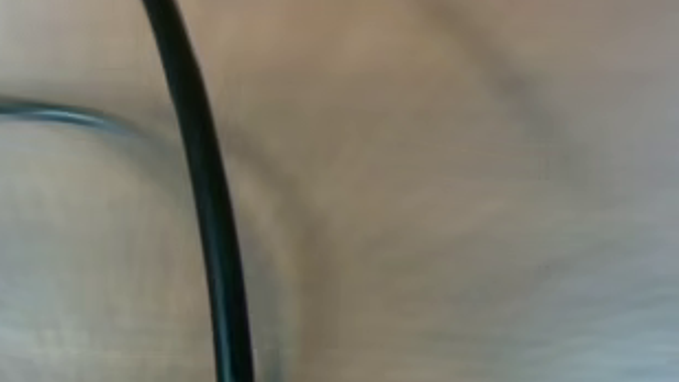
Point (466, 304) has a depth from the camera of 6.4 inches.
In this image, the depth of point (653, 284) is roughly 6.4 inches.
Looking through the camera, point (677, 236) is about 6.3 inches away.
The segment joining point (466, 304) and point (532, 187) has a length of 1.1 inches.
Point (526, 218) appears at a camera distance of 6.1 inches.
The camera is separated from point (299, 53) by 5.6 inches.
